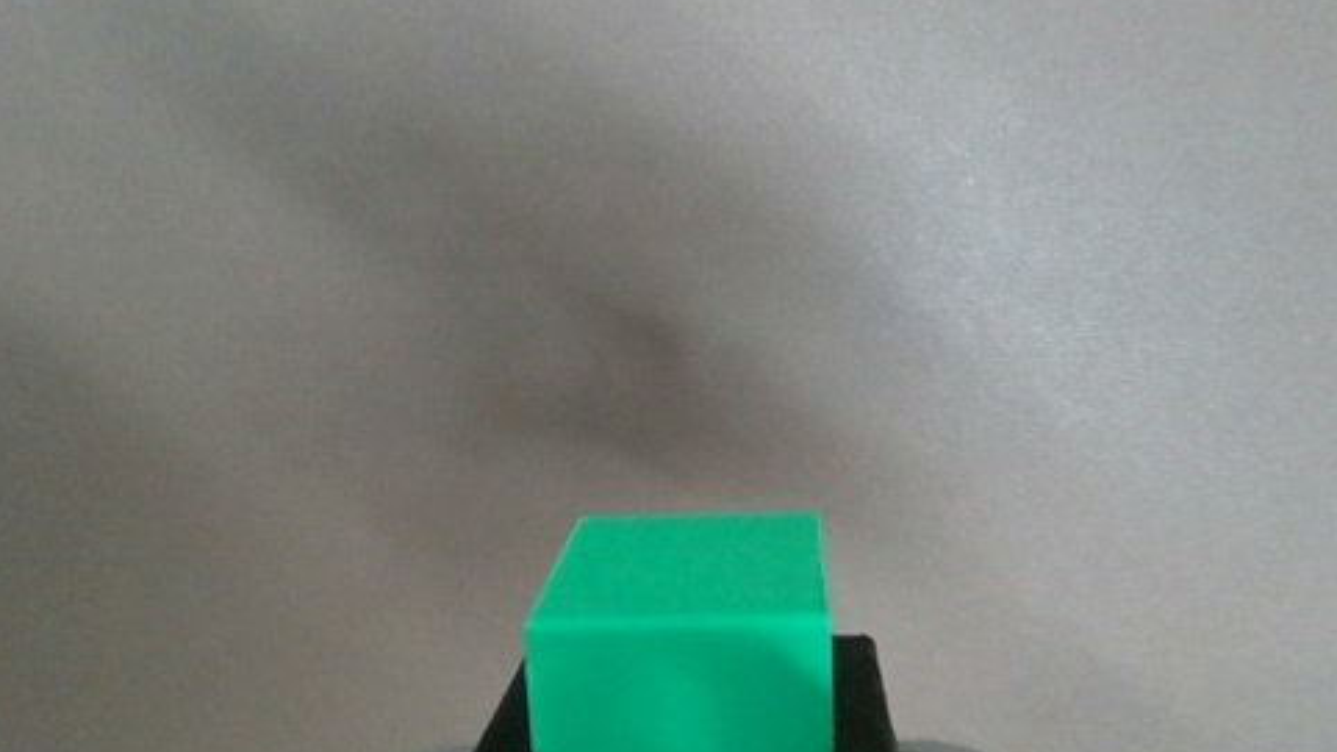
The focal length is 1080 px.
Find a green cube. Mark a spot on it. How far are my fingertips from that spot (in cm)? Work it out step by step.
Where the fingertips would meet: pixel (701, 692), depth: about 16.4 cm
Green cube: pixel (675, 631), depth: about 12.4 cm
Forward = object depth - fingertip depth = 12.4 - 16.4 = -4.0 cm
Right of the fingertips: about 0.0 cm
Down from the fingertips: about -2.1 cm
Straight-line distance = sqrt(forward^2 + right^2 + down^2) = sqrt((-4.0)^2 + 0.0^2 + (-2.1)^2) = 4.5 cm
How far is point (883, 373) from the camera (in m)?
0.258
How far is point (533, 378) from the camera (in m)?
0.260
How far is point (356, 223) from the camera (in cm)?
25.6
